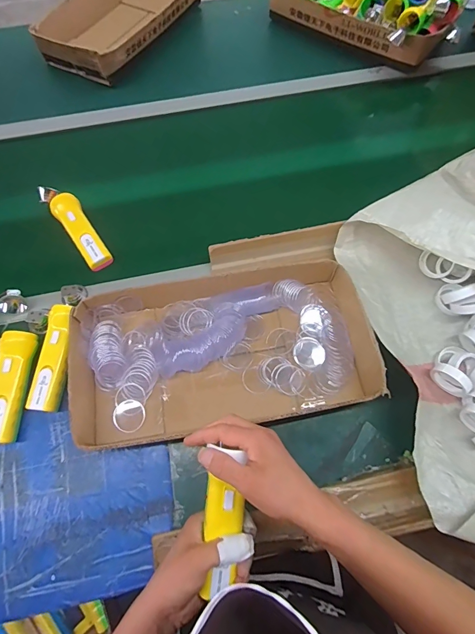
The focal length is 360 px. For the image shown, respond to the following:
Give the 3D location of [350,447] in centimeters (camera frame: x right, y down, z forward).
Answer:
(16.0, 18.4, 52.7)

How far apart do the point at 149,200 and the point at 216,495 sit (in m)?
0.583

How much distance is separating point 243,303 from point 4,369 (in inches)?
14.50

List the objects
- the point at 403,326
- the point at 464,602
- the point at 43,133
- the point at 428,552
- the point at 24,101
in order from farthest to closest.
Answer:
the point at 428,552, the point at 24,101, the point at 43,133, the point at 403,326, the point at 464,602

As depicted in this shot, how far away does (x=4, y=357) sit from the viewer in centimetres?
52.3

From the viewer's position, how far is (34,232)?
770mm

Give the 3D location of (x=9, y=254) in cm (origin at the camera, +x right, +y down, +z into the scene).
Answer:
(-49.7, -13.6, 76.5)

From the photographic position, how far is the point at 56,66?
83.6 cm

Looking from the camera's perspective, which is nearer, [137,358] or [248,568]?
[248,568]

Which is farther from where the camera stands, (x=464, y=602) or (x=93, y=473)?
(x=93, y=473)

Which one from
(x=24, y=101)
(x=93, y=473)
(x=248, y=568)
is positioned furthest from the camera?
(x=24, y=101)

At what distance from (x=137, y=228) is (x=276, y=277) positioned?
0.365m

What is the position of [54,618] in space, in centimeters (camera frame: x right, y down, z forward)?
(-32.2, 52.8, 65.6)

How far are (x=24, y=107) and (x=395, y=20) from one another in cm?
89.3

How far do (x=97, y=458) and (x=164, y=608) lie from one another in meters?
0.209

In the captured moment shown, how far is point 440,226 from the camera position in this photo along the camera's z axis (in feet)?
1.861

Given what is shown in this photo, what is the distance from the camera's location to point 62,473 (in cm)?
51.6

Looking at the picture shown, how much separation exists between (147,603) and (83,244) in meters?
0.509

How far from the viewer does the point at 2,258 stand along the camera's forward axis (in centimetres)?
75.8

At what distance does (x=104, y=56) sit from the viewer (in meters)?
0.753

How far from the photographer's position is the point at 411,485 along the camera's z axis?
50.1 cm

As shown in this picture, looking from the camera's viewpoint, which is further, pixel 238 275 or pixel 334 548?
pixel 238 275

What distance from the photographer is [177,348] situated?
1.783 ft
